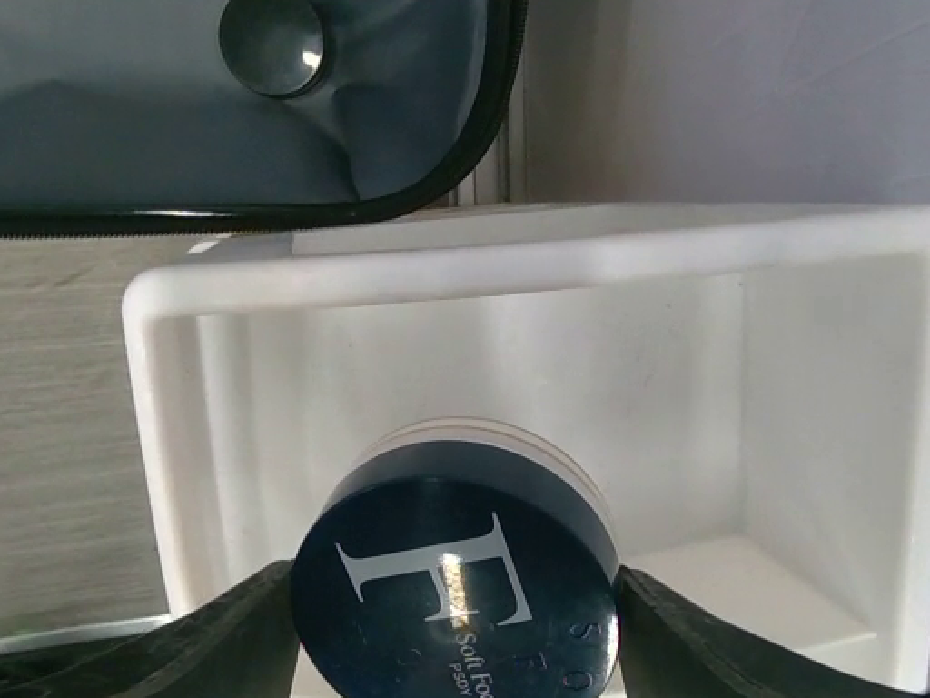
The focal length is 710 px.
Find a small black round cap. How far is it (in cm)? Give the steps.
Position in the image: (455, 569)
Opposite edges: (293, 594), (613, 594)
Apparent size = 613 - 293 = 320 px
Physical size ≈ 5.7 cm
Depth = focal length × physical size / apparent size = 710 × 5.7 / 320 = 12.6 cm
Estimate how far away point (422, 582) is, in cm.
12.6
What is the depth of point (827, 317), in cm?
17.9
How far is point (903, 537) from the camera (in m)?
0.17
